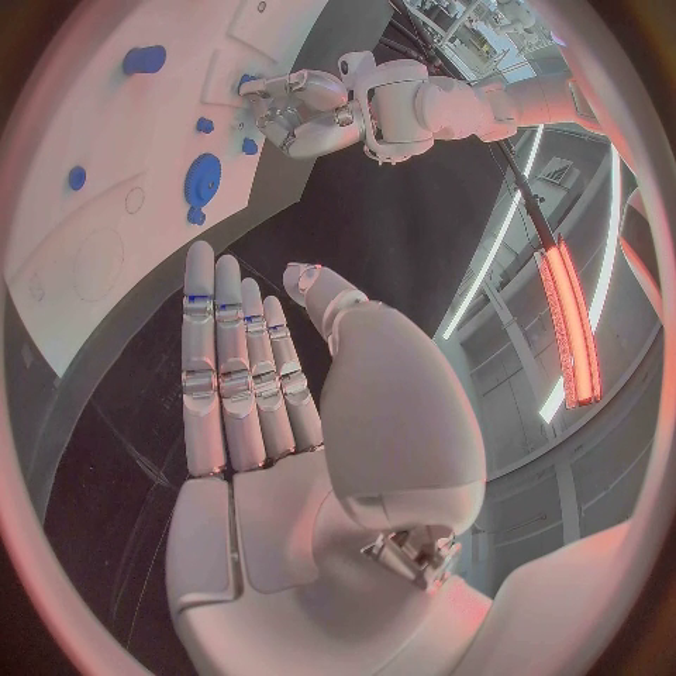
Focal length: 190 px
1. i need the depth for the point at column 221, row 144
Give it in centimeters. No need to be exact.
18 cm
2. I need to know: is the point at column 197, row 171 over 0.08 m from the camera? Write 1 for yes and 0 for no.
1
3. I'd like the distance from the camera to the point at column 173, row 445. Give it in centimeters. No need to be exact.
48 cm
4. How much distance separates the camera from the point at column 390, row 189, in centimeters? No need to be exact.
87 cm
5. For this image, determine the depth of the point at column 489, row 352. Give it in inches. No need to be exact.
85 in
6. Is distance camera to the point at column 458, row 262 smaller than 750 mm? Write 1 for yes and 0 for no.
0
